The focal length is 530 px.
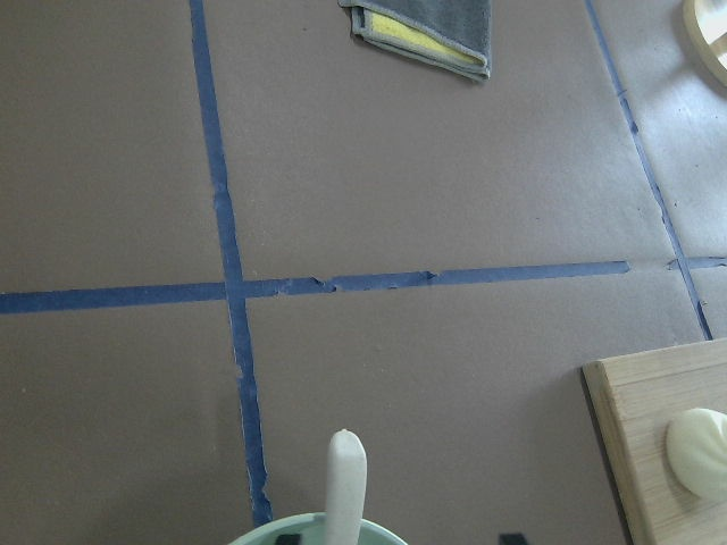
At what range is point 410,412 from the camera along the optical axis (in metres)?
0.308

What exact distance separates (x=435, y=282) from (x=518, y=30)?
0.274m

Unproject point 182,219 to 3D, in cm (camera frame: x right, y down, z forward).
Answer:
(-9.9, -3.0, 28.8)

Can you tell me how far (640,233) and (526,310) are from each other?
160 millimetres

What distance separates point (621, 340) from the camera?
1.315 feet

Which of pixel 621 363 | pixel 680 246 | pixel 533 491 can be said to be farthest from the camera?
pixel 680 246

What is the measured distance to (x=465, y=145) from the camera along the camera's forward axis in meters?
0.398

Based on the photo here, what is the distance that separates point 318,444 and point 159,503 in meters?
0.081

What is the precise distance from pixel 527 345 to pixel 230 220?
0.213 metres

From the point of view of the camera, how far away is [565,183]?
1.419 ft

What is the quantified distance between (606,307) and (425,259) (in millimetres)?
160

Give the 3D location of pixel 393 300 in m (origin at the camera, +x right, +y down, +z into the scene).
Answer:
(0.018, 0.015, 0.328)

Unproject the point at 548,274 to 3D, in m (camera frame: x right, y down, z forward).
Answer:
(0.136, -0.001, 0.391)

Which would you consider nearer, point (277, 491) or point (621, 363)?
point (277, 491)

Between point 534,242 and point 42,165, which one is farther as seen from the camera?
point 534,242

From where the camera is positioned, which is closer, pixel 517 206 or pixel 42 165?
pixel 42 165

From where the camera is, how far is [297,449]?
27.4 cm

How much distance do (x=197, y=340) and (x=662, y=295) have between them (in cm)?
37.4

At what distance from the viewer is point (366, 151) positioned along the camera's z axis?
35.6 cm

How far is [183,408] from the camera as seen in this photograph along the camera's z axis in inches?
10.16

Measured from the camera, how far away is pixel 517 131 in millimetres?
428

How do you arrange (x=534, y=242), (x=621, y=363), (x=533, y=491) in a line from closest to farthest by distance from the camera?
(x=533, y=491)
(x=621, y=363)
(x=534, y=242)

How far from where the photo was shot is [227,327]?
0.280 meters
